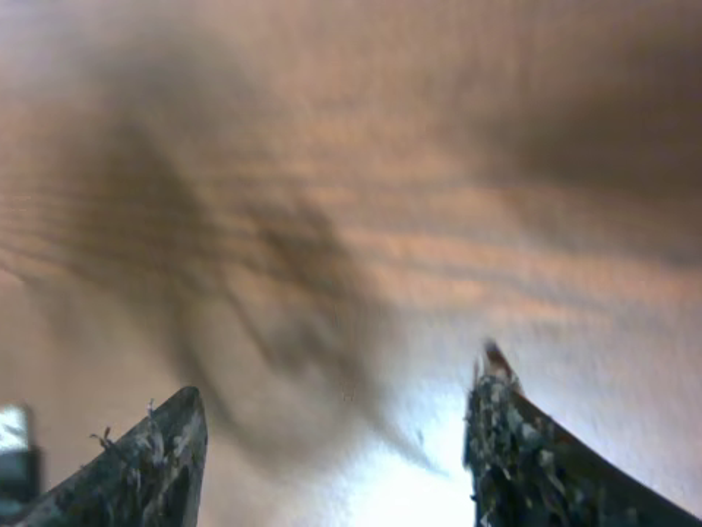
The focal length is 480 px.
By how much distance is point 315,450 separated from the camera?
0.22m

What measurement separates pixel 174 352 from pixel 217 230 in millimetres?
75

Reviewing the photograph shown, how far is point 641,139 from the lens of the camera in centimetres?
16.6

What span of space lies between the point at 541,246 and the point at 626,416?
6.5 centimetres

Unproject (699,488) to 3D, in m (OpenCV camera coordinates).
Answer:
(0.112, 0.072, 0.157)

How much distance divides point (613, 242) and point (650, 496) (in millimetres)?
128

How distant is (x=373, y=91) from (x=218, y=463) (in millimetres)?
203

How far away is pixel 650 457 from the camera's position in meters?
0.16

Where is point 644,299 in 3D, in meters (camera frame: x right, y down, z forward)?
(0.099, 0.012, 0.165)

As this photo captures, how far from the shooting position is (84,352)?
0.994ft

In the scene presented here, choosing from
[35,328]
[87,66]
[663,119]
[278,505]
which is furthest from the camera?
[35,328]

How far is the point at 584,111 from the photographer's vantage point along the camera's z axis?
174 millimetres

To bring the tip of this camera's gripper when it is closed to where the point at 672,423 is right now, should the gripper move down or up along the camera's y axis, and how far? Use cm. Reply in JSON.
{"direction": "down", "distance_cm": 1.8}

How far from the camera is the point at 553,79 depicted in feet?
0.59

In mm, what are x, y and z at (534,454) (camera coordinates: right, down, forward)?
(29, 31, 77)

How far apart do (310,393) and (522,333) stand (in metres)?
0.10

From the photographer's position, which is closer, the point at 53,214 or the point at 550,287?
the point at 550,287

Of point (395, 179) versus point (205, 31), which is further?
point (205, 31)

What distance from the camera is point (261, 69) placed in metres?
0.24

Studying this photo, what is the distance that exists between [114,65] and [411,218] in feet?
0.75

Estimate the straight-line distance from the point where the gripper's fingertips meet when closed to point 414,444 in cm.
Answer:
11.7

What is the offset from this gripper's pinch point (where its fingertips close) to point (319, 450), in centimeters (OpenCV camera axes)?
(-1.0, 5.2, 12.6)

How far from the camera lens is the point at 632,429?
0.542ft

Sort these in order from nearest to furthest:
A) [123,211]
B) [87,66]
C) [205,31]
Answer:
1. [205,31]
2. [123,211]
3. [87,66]

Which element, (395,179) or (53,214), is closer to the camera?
(395,179)

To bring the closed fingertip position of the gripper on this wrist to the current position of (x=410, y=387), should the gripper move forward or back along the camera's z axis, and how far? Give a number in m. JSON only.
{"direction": "forward", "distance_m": 0.107}

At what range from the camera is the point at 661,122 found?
0.16 metres
